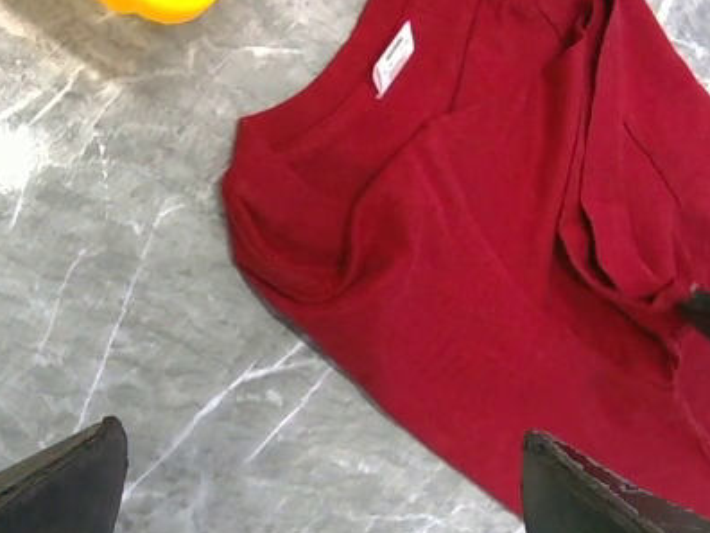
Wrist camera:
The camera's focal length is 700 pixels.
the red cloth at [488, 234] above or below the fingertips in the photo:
above
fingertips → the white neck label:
8.7 inches
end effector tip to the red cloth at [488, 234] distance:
8.9 inches
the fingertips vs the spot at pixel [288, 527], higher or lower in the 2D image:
higher
